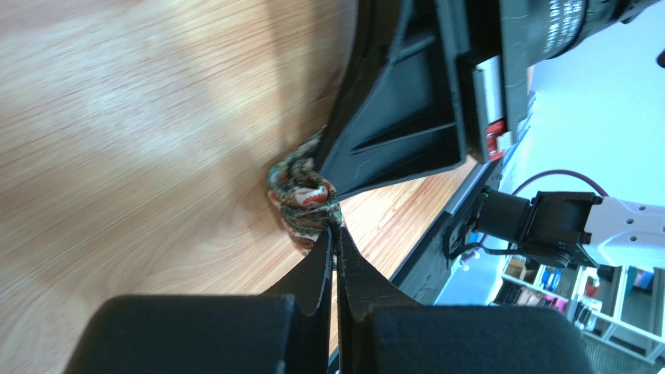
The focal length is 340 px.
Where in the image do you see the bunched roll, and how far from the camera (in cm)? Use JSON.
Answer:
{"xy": [303, 199], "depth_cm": 14.7}

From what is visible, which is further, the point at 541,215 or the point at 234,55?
the point at 541,215

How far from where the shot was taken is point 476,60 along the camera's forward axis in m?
0.129

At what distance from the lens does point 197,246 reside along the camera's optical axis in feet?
0.471

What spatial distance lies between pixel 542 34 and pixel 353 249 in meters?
0.114

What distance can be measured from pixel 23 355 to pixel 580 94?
2.383 ft

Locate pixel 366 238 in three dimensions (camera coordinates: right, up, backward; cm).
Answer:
(2.3, -3.7, -26.3)

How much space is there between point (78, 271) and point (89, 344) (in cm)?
10.2

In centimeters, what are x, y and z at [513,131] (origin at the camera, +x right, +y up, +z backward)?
(7.7, 2.6, -14.6)

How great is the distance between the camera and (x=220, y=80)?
0.131 m

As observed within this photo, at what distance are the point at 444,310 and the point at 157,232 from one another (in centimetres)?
12.4

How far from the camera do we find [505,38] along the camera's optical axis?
0.122 meters

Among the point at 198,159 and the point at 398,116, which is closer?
the point at 198,159

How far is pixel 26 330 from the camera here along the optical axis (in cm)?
10.3

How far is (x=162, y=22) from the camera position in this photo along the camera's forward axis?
0.359ft

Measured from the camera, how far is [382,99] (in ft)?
0.488

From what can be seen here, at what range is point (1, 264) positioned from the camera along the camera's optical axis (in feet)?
0.310

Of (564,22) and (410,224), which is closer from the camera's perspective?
(564,22)
